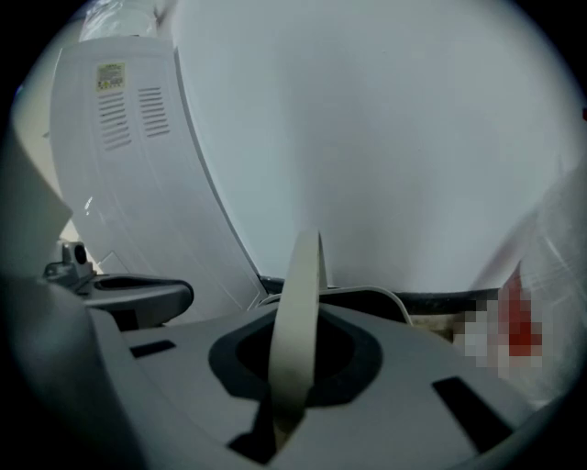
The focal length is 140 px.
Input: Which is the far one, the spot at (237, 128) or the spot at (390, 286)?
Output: the spot at (390, 286)
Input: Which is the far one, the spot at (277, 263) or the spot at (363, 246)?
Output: the spot at (277, 263)
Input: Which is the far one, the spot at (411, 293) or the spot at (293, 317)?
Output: the spot at (411, 293)
